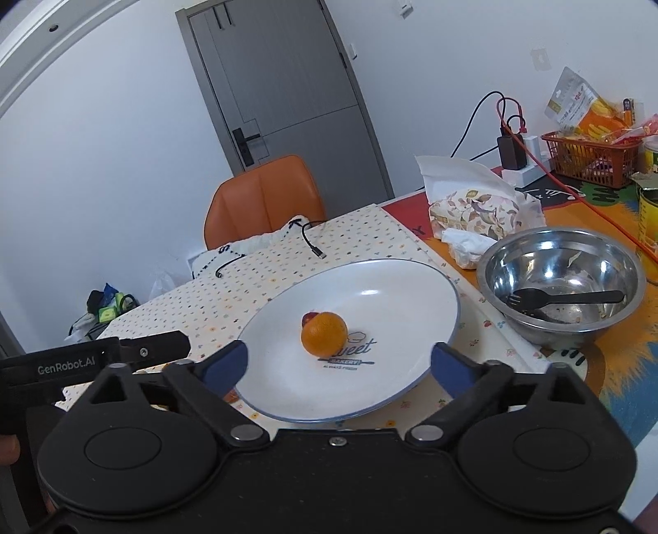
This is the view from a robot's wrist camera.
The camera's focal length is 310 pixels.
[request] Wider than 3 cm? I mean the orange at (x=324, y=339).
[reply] yes
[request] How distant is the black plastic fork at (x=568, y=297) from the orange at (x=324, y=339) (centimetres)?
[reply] 21.2
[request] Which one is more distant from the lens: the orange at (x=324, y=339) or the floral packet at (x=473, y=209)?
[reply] floral packet
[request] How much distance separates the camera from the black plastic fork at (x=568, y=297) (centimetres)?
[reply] 20.5
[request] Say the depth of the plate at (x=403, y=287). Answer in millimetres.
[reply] 297
